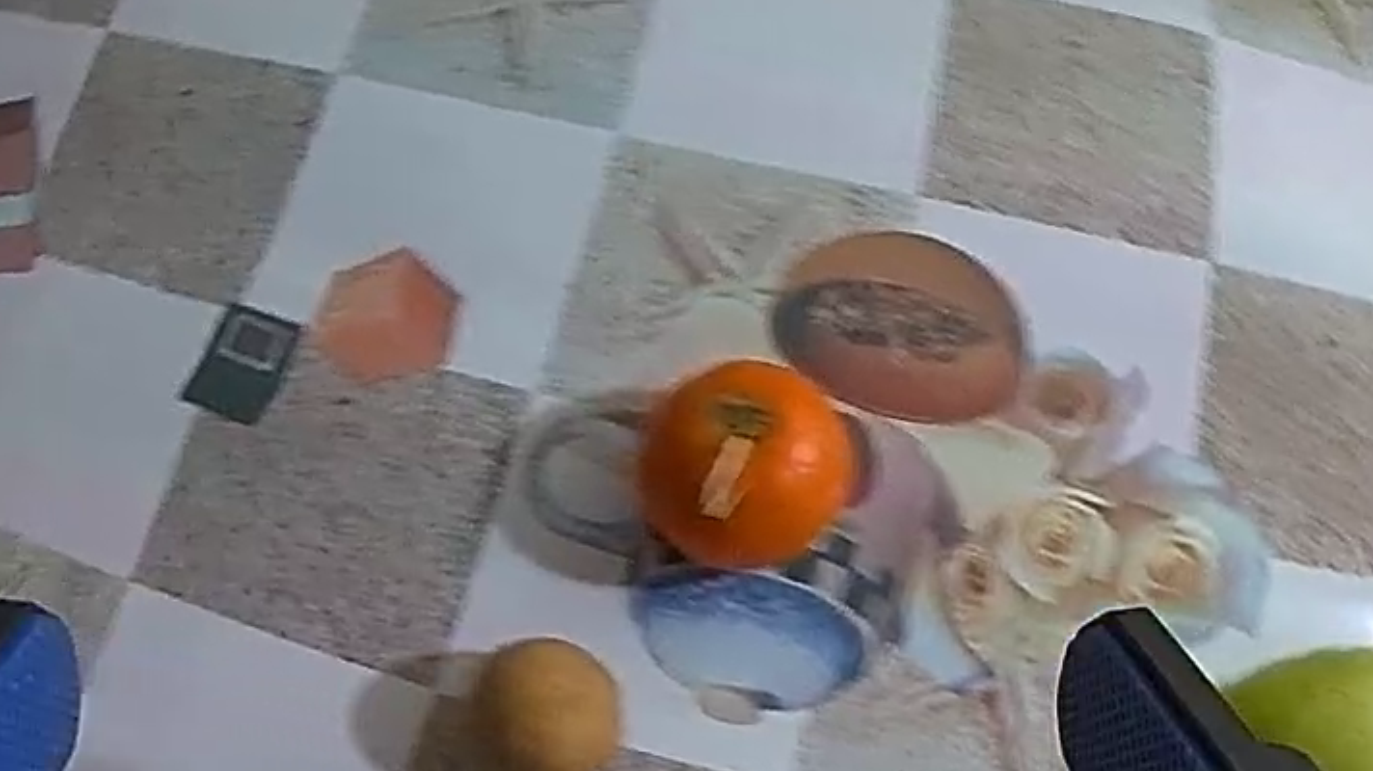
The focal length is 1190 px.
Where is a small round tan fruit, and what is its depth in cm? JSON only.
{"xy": [542, 702], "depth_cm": 18.4}
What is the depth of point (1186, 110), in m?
0.246
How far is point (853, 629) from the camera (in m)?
0.207
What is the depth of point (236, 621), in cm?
21.7
